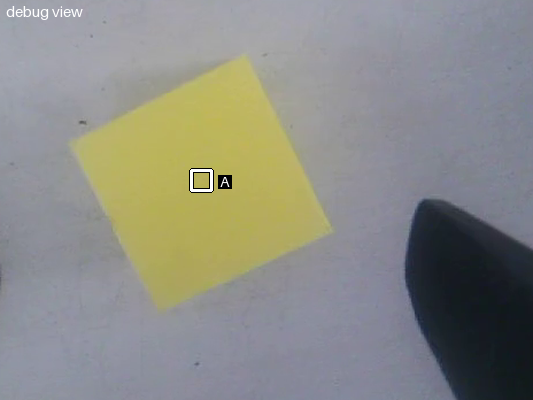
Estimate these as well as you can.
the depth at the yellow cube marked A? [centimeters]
Roughly 16.7 centimetres.
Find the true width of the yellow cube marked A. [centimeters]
Roughly 6.0 centimetres.
